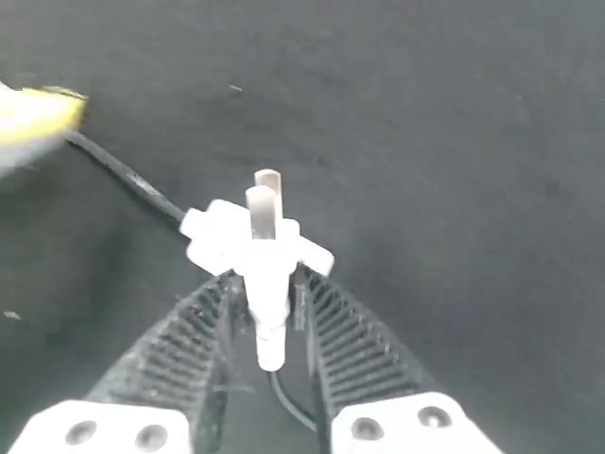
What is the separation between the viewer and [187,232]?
6.85 inches

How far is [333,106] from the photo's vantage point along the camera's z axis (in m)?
0.204

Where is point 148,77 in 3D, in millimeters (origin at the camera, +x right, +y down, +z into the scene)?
(-67, -65, 196)

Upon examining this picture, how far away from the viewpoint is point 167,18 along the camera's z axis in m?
0.201

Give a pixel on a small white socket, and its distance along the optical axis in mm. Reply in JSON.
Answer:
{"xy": [216, 237], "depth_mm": 170}

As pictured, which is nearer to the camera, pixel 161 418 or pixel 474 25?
pixel 161 418

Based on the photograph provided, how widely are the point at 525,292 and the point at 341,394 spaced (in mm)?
153

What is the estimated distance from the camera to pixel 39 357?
17.2 cm

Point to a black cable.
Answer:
[124, 175]

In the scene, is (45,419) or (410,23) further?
(410,23)

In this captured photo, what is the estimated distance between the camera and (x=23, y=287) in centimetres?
17.6

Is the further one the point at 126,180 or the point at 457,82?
the point at 457,82

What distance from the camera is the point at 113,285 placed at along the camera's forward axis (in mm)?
180

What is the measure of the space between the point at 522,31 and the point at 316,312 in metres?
0.203

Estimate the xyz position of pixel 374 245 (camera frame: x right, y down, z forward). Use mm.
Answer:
(35, 11, 195)

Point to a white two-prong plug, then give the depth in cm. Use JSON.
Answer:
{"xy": [267, 318], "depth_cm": 12.2}

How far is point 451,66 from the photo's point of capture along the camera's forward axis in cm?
21.6

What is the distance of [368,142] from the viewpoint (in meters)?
0.203

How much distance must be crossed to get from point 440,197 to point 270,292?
11.8cm

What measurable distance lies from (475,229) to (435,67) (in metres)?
0.082
